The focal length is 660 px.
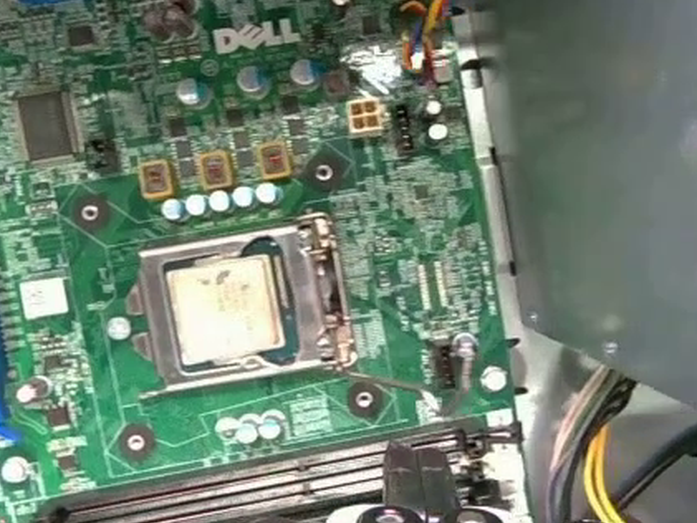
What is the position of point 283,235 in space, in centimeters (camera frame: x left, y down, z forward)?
(2.0, -0.8, 20.6)

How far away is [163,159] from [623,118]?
0.463ft

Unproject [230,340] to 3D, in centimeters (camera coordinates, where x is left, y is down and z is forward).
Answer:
(3.7, 2.5, 20.8)

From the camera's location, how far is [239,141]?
0.692ft

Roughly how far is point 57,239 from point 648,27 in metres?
0.18

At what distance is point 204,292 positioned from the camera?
0.679 feet

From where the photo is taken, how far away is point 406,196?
0.699 ft

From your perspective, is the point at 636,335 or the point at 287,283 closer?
the point at 636,335

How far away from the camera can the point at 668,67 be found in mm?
102

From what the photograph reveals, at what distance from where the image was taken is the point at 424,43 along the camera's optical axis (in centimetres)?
20.6

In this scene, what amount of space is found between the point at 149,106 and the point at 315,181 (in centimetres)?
5.7

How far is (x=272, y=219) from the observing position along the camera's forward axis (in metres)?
0.21

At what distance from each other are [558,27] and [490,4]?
57 millimetres

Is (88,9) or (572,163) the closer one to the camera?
(572,163)

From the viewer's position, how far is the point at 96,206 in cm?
21.2

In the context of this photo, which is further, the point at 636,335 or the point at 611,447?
the point at 611,447

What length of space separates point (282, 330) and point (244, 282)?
1.9 centimetres

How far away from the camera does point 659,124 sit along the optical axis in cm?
10.8

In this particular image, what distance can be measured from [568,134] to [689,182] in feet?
0.17

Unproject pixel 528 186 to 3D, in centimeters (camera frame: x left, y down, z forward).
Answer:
(-5.3, -2.2, 19.1)

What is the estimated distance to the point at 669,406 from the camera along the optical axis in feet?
0.74
